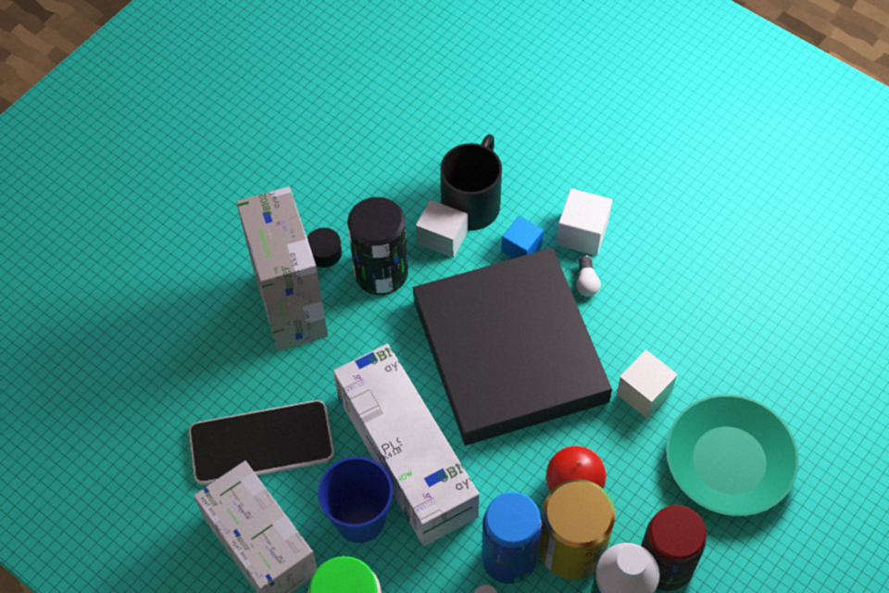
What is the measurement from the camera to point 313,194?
1.76 m

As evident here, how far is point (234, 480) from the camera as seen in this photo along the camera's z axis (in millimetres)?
1492

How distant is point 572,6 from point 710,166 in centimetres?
31.1

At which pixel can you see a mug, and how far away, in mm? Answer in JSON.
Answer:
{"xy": [472, 176], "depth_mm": 1750}

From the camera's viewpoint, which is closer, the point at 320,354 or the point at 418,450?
the point at 418,450

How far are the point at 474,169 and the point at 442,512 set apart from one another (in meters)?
0.47

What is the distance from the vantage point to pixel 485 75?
1.84 m

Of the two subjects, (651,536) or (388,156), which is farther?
(388,156)

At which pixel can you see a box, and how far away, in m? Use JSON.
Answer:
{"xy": [283, 268], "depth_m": 1.511}

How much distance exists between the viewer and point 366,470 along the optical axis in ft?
4.94

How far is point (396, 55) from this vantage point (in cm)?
186.4

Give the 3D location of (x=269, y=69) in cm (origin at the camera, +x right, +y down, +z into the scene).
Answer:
(-23.1, -30.1, 185.4)

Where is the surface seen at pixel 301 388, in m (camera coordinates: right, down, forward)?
(-0.166, 0.107, 1.623)

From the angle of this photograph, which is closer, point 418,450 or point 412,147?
point 418,450

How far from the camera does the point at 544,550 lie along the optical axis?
148.0cm

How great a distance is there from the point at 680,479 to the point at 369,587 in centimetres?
38.3

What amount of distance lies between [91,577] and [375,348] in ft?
1.34

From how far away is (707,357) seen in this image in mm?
1638

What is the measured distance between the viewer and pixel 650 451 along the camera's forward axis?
1.58m
